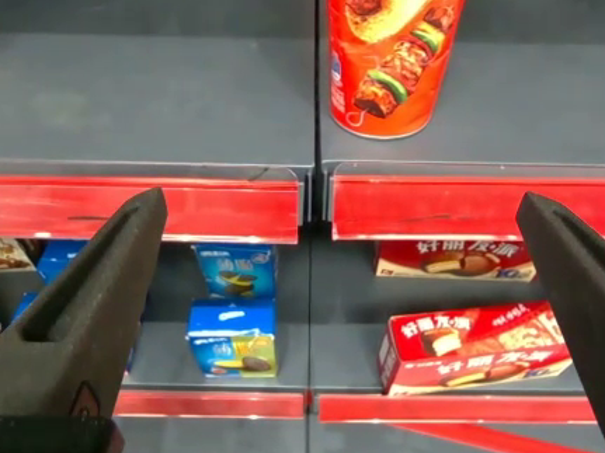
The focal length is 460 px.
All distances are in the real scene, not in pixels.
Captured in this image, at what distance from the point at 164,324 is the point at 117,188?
38.4 cm

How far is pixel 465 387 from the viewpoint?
1.842 feet

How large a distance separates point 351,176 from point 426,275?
0.44 metres

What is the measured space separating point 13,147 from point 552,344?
535 millimetres

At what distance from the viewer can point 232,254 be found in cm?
56.4

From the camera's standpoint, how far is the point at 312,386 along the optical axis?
573 millimetres

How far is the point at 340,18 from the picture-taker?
236 millimetres

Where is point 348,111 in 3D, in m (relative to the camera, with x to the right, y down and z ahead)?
(0.028, -0.069, 0.270)

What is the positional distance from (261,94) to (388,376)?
1.251ft

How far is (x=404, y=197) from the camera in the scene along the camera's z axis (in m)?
0.27

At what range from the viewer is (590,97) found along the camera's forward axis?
0.982 feet

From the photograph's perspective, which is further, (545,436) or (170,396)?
(545,436)

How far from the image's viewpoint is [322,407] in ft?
1.92

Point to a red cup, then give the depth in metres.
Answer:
(392,44), 0.234 metres

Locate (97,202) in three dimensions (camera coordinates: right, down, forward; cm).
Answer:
(-12.1, -1.4, 27.2)

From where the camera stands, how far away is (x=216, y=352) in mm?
521

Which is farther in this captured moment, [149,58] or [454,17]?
[149,58]

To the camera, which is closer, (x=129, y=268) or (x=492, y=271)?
(x=129, y=268)
